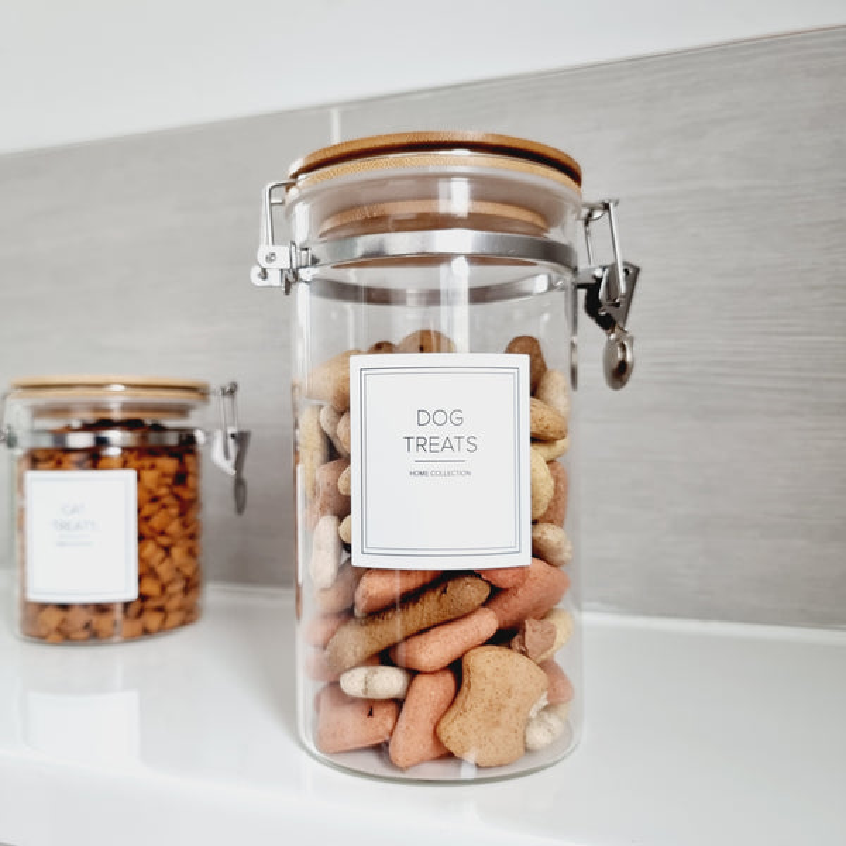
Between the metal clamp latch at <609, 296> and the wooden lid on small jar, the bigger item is the wooden lid on small jar.
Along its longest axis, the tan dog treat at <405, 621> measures 2.2 inches.
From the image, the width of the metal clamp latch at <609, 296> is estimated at 0.7 inches.
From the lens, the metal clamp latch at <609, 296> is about 18.9 inches away.
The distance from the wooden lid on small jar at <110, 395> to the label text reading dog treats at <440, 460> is 9.0 inches.
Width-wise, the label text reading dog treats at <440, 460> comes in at 2.2 inches.
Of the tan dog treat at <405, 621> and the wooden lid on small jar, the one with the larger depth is the wooden lid on small jar.
